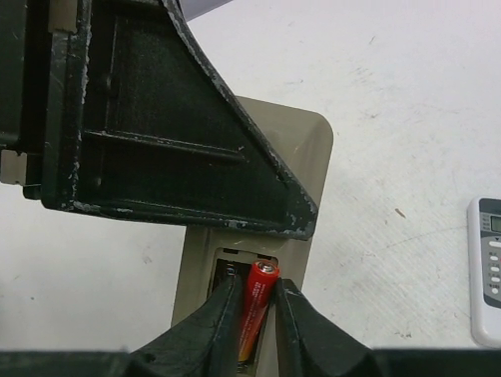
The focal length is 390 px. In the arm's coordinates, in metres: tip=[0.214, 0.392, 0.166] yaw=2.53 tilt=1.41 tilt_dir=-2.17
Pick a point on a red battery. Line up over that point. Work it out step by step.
Red battery: at (256, 300)
Spot straight below the gripper: (258, 288)
Offset right in the image ~ 0.000 m
Offset up in the image ~ -0.006 m
Image right, in the arm's axes = (cos(yaw), sin(yaw)) = (cos(2.53), sin(2.53)) = (-0.819, 0.574)
Image up, in the arm's axes = (-sin(yaw), cos(yaw)) = (-0.574, -0.819)
Move = offset right * image right + offset up * image up = 0.000 * (-0.819, 0.574) + (-0.006) * (-0.574, -0.819) = (0.003, 0.005) m
Goal = tip + move = (0.214, 0.392) + (0.003, 0.005) = (0.217, 0.397) m
Length of the move = sqrt(0.003**2 + 0.005**2) = 0.006 m
Lined up already (within 0.02 m)? 0.006 < 0.02, so yes
